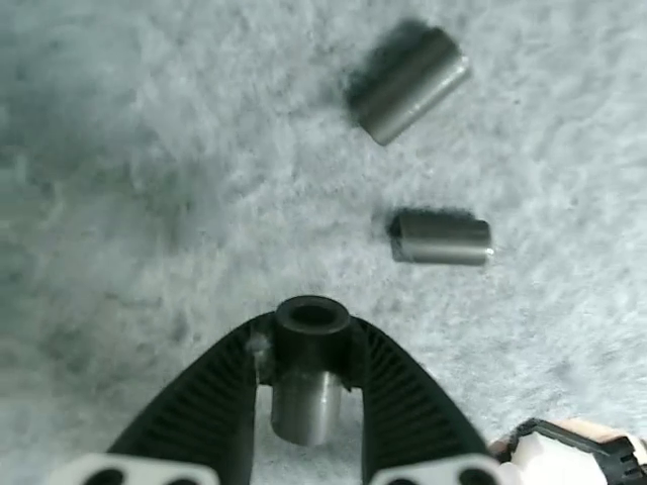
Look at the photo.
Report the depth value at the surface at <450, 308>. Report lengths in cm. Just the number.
19.7

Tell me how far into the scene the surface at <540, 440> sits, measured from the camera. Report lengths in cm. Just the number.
24.0

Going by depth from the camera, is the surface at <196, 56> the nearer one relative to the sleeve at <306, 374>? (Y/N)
N

